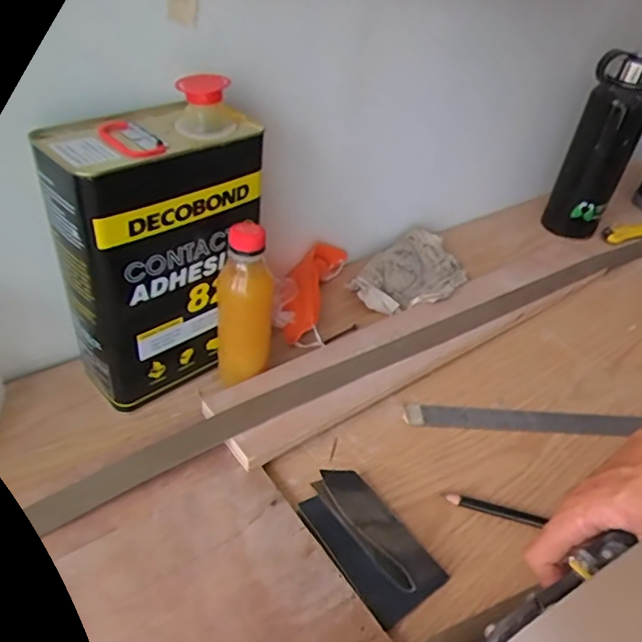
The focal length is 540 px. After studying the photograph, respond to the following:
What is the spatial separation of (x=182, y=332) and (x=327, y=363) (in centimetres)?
15.0

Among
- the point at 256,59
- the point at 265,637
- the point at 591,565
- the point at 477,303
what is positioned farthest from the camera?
the point at 477,303

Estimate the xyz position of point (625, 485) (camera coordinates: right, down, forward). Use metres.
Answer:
(0.191, 0.103, 0.337)

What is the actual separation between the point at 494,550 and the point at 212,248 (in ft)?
1.133

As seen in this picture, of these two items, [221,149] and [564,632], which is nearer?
[564,632]

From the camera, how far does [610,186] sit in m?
0.824

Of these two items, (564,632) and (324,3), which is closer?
(564,632)

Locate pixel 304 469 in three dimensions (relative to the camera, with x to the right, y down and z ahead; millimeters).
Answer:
(-15, 134, 485)

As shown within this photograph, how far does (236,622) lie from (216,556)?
0.050m

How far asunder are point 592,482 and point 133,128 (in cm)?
41.7

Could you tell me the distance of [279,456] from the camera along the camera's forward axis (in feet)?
1.593

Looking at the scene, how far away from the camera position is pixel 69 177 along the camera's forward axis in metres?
0.357

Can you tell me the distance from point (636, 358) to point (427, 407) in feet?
0.959

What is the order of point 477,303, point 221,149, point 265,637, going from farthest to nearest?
point 477,303
point 221,149
point 265,637

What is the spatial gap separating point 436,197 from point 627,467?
1.747ft

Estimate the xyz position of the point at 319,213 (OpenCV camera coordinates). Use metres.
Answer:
(-0.001, -0.133, 0.670)

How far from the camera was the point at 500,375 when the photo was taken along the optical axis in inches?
23.86

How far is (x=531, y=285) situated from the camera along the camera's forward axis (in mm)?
717

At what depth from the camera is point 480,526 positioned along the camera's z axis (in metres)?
0.459

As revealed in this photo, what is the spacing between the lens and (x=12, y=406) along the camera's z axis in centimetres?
50.8

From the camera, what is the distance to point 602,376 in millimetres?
624

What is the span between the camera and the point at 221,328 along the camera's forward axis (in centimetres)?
51.7

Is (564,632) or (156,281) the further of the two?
(156,281)
